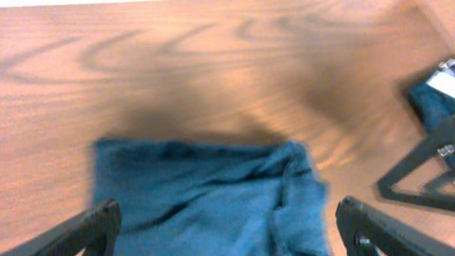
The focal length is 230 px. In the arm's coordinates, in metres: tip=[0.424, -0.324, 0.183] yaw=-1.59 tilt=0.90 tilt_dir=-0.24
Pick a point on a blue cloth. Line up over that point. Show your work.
Blue cloth: pixel (215, 200)
Where the gripper would land: (185, 221)
Offset right in the picture ≈ 0.032 m
Offset up in the picture ≈ 0.023 m
Picture right, in the arm's axes = (cos(yaw), sin(yaw)) = (cos(-1.59), sin(-1.59)) = (-0.019, -1.000)
Picture up, in the arm's axes = (-sin(yaw), cos(yaw)) = (1.000, -0.019)
Move = offset right * picture right + offset up * picture up = 0.032 * (-0.019, -1.000) + 0.023 * (1.000, -0.019) = (0.022, -0.032) m
Target = tip + move = (0.424, -0.324) + (0.022, -0.032) = (0.446, -0.356) m
Distance to move = sqrt(0.022^2 + (-0.032)^2) = 0.039 m
Lined up to begin with (within 0.02 m)? 0.039 >= 0.02, so no
